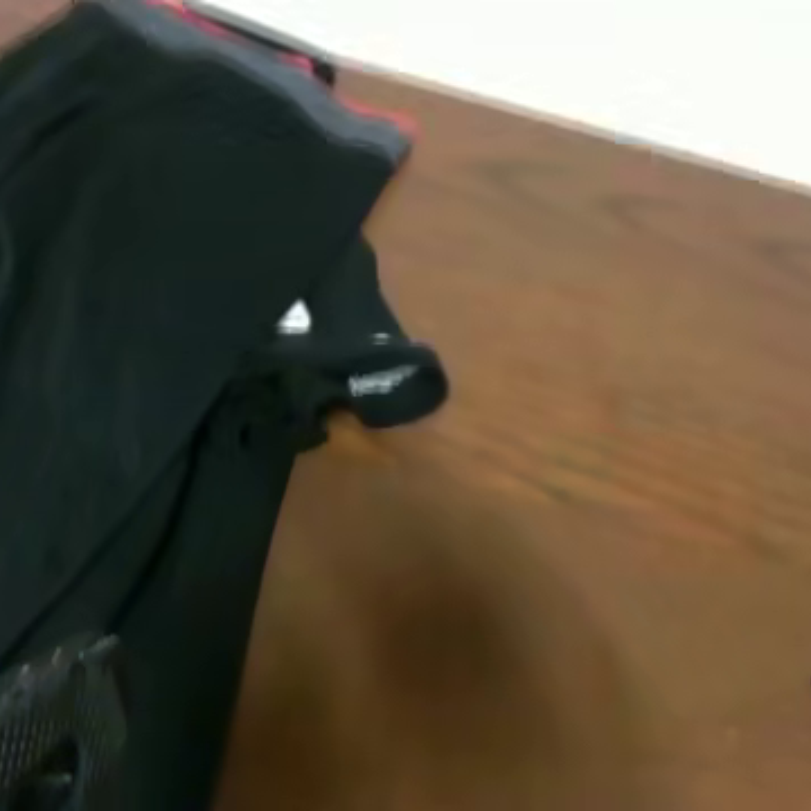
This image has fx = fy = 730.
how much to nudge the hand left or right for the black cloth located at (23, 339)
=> Just about 7.1 inches to the left.
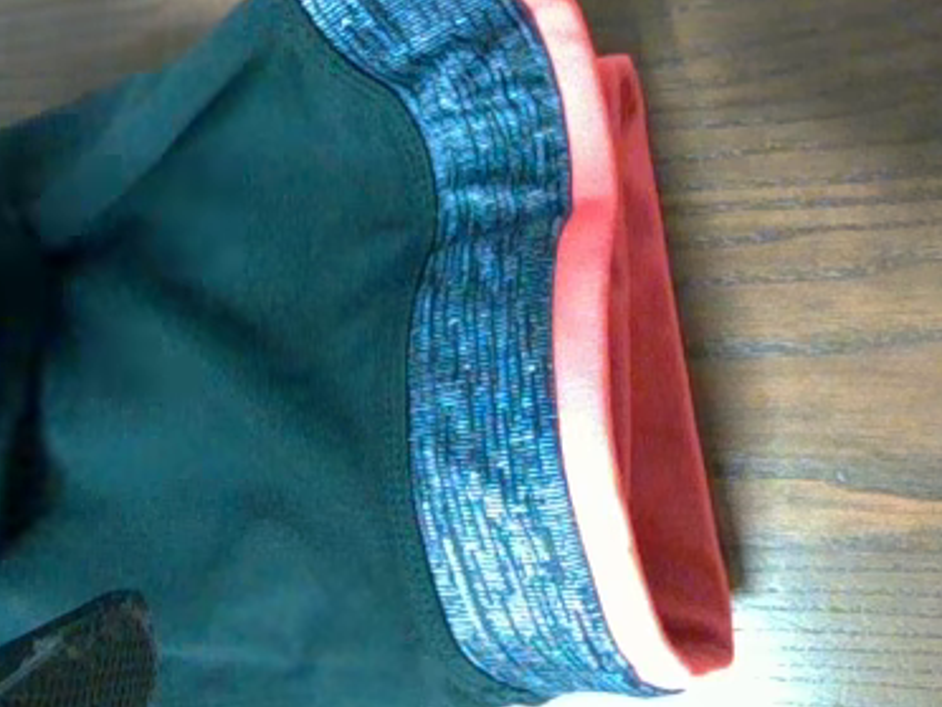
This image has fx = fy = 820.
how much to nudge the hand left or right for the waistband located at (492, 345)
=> Just about 0.6 inches to the left.
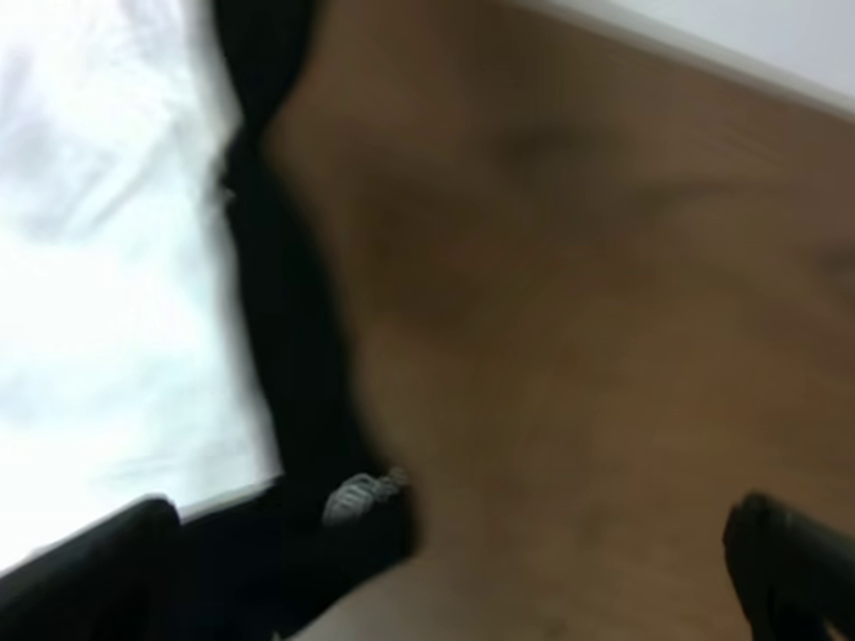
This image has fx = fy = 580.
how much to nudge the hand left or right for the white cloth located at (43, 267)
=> Just about 7.0 inches to the left.
